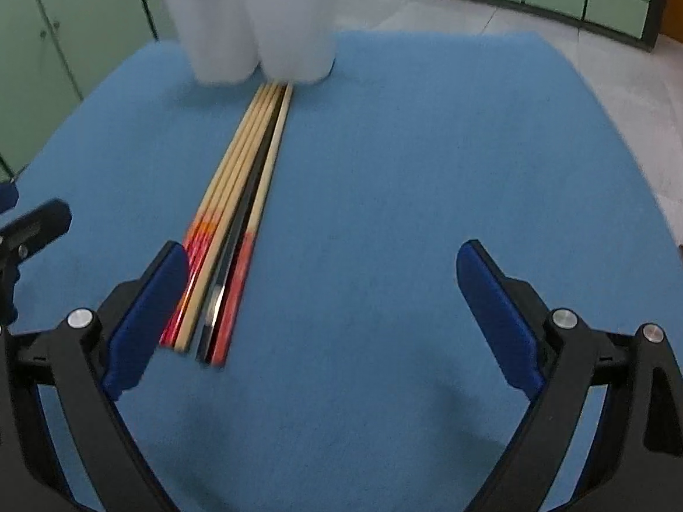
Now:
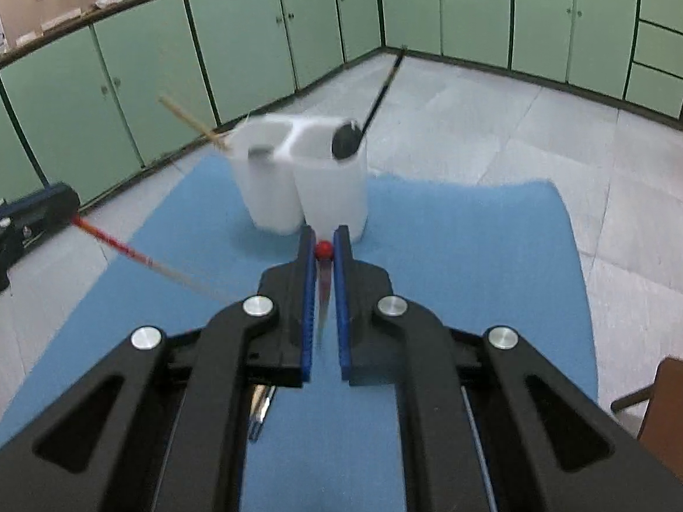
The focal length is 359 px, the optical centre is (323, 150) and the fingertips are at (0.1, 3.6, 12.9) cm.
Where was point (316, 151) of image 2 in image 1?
out of view
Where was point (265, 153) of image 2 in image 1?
out of view
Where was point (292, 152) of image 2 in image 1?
out of view
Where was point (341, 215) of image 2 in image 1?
[305, 34]
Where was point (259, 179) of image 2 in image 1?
[201, 1]
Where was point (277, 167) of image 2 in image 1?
out of view
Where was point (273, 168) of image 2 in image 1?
out of view
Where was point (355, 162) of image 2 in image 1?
out of view
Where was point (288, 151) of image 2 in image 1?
out of view
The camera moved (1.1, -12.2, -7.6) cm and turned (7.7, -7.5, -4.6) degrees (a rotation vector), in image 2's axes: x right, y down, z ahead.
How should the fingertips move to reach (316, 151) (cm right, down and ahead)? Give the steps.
In image 1: out of view, so can't triangulate
Depth: about 37.9 cm
Right of the camera = (x - centre x) * depth / focal length = (316 - 323) * 37.9 / 359 = -0.7 cm
Down from the camera = (y - centre y) * depth / focal length = (151 - 150) * 37.9 / 359 = 0.1 cm
From the fingertips = (right, down, depth) - fingertips = (-0.7, 0.1, 37.9) - (0.1, 3.6, 12.9) = (-0.8, -3.5, 25.0) cm
Between the fingers? no
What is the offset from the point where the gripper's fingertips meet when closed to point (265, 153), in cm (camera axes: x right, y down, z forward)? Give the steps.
In image 1: out of view, so can't triangulate
Depth: about 34.8 cm
Right of the camera = (x - centre x) * depth / focal length = (265 - 323) * 34.8 / 359 = -5.6 cm
Down from the camera = (y - centre y) * depth / focal length = (153 - 150) * 34.8 / 359 = 0.3 cm
From the fingertips = (right, down, depth) - fingertips = (-5.6, 0.3, 34.8) - (0.1, 3.6, 12.9) = (-5.7, -3.3, 21.9) cm
Between the fingers? no
